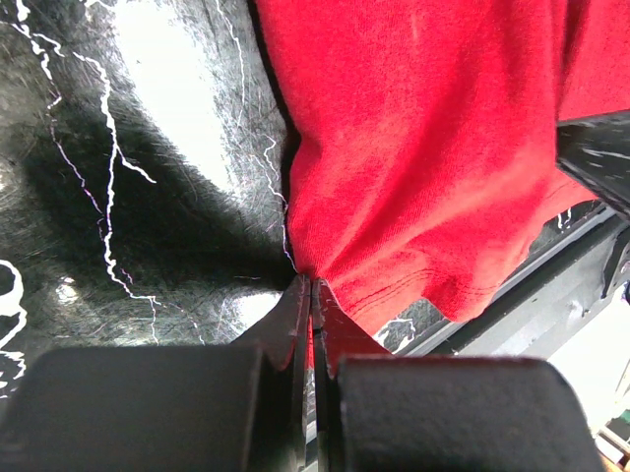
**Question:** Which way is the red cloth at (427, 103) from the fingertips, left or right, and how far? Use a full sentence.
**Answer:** I need to move sideways to line up with the red cloth at (427, 103), and the move is 4.2 centimeters right.

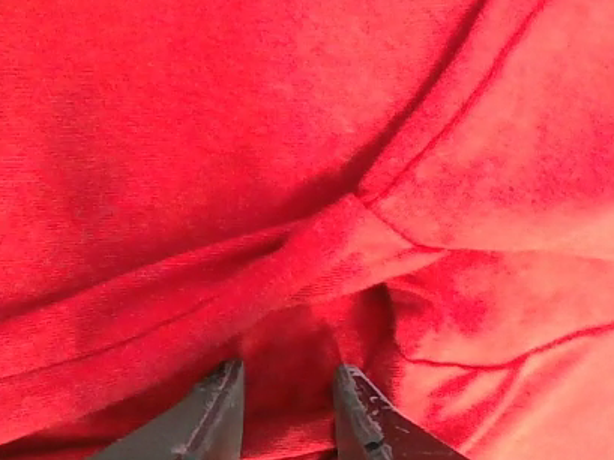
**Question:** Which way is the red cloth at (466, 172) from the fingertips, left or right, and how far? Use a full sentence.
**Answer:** I need to move sideways to line up with the red cloth at (466, 172), and the move is 3.8 centimeters right.

